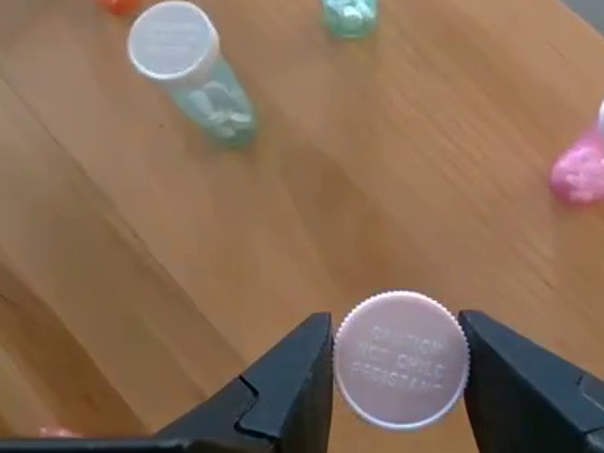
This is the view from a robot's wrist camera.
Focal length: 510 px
In this picture, how far from the camera is the mint-green bottle at 193,70? -> about 156 millimeters
Can you tell if the point at 284,235 is closer to the camera than the white cap at 402,360? -> no
The point at 36,360 — depth? -> about 367 millimeters
Distance of the point at 366,8 from the lens? -> about 202 millimeters
Is the point at 330,53 farther from the camera than the point at 375,405, or is it the other way around? -> the point at 330,53
